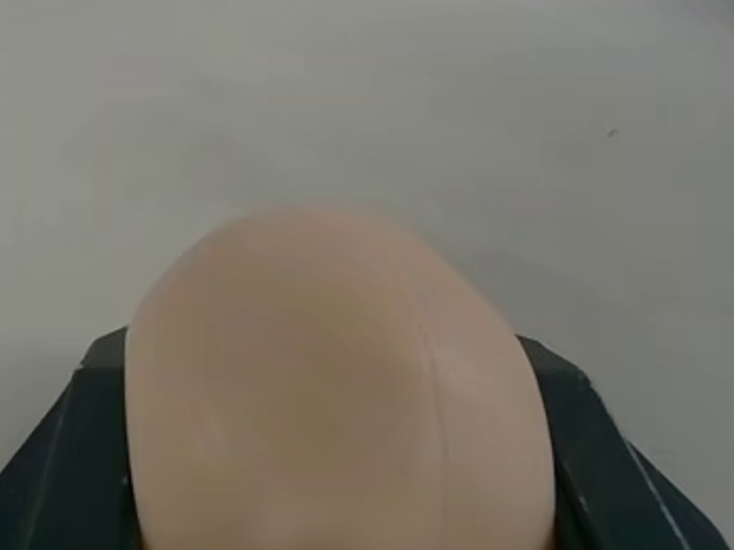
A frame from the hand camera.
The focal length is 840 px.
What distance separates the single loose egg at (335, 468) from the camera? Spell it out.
sixty-one millimetres

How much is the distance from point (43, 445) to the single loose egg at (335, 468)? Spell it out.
twenty-four millimetres

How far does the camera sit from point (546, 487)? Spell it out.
sixty-six millimetres

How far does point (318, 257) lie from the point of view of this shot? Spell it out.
seventy-one millimetres

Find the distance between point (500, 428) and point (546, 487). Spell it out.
six millimetres

